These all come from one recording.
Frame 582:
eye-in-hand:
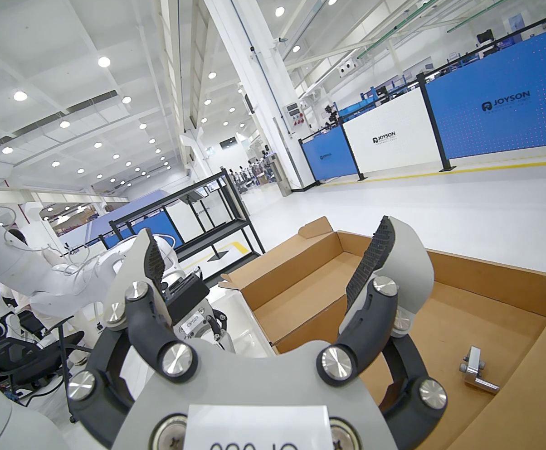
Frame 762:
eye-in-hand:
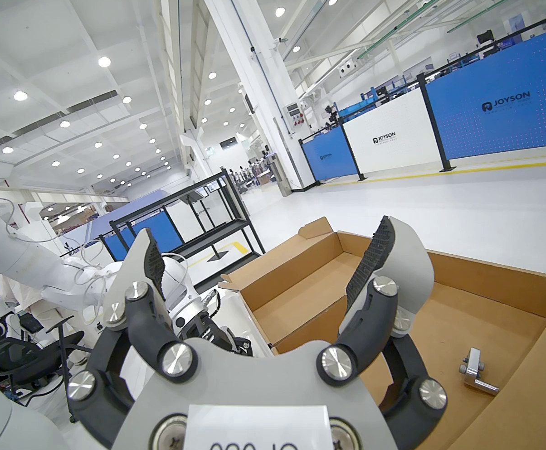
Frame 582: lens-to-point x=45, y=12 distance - 2.1 m
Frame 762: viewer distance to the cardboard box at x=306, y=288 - 0.5 m
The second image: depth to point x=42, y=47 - 2.4 m
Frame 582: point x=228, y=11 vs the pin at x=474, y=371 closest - The pin at x=474, y=371
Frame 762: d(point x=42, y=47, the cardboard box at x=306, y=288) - 4.4 m
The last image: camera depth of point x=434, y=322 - 0.3 m
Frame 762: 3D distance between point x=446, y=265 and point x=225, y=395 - 0.4 m
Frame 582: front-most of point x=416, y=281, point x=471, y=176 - Point x=416, y=281
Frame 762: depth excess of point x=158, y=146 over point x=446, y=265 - 5.5 m
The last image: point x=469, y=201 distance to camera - 1.8 m
